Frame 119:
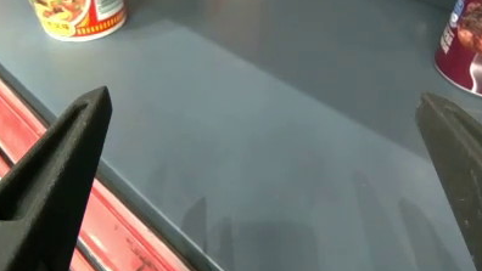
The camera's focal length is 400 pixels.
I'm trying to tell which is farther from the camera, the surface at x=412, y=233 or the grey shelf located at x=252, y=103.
the grey shelf located at x=252, y=103
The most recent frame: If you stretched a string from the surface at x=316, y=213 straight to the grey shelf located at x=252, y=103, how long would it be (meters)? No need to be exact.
about 0.07 m
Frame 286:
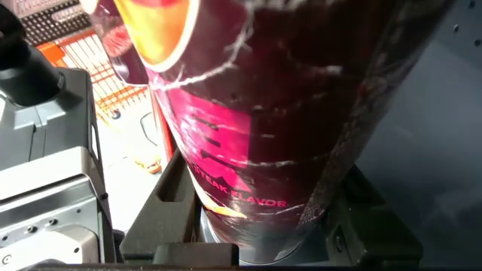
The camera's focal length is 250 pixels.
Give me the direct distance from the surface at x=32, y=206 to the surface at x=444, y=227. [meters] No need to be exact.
about 0.45 m
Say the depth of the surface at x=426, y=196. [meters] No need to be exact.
about 0.18 m
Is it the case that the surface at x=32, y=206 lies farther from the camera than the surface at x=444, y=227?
yes
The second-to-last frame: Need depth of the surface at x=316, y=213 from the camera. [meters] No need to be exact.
about 0.18 m
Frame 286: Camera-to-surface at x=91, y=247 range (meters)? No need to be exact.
about 0.29 m
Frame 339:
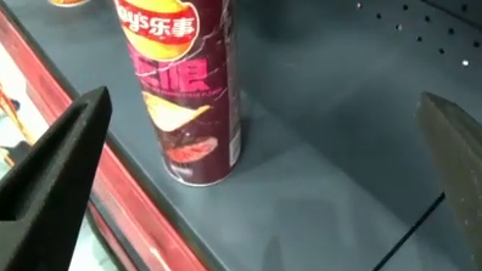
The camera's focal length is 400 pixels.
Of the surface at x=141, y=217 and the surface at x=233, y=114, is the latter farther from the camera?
no
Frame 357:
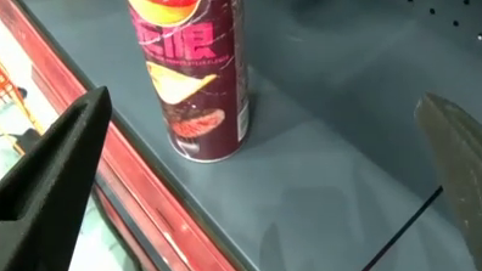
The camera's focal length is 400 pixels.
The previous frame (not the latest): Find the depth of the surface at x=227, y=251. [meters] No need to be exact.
about 0.29 m
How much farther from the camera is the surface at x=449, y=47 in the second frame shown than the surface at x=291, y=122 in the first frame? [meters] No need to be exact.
0.03 m
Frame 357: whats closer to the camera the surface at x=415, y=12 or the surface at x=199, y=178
the surface at x=199, y=178
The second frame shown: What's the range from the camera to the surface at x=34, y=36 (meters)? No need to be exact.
about 0.55 m
